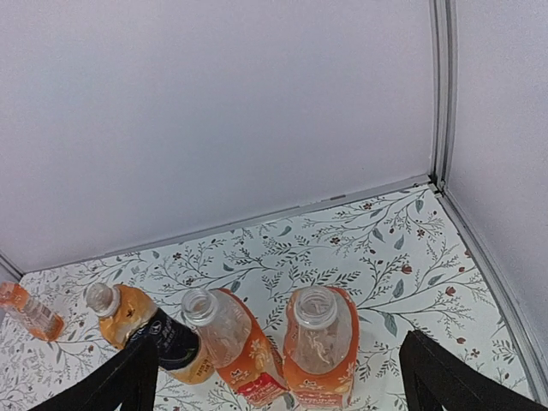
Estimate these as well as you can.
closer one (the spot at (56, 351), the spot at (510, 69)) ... the spot at (510, 69)
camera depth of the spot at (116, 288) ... 239 millimeters
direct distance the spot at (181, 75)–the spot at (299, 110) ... 187 millimeters
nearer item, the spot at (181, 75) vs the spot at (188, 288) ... the spot at (181, 75)
